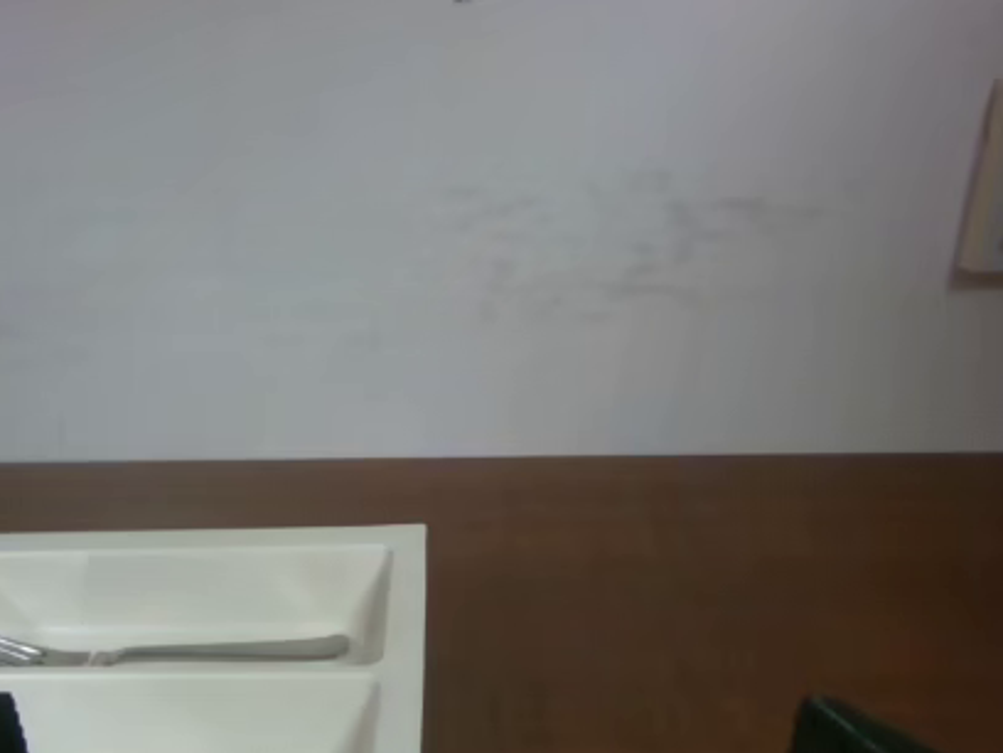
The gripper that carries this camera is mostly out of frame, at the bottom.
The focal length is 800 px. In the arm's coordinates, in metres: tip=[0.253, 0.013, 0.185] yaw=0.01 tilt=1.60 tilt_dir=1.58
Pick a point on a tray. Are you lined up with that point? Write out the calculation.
Tray: at (401, 677)
Where the gripper would land if lowered vertically: below the image
Gap right in the image ≈ -0.006 m
Gap up in the image ≈ 0.187 m
Image right, in the arm's axes = (cos(yaw), sin(yaw)) = (cos(0.01), sin(0.01)) = (1.000, 0.010)
Image up, in the arm's axes = (-sin(yaw), cos(yaw)) = (-0.010, 1.000)
Move = gap right × image right + gap up × image up = -0.006 × (1.000, 0.010) + 0.187 × (-0.010, 1.000) = (-0.008, 0.187) m
Goal = tip + move = (0.253, 0.013) + (-0.008, 0.187) = (0.245, 0.200) m
Distance to move = √((-0.008)² + 0.187²) = 0.187 m
Lined up (within 0.02 m)? 0.187 ≥ 0.02, so no
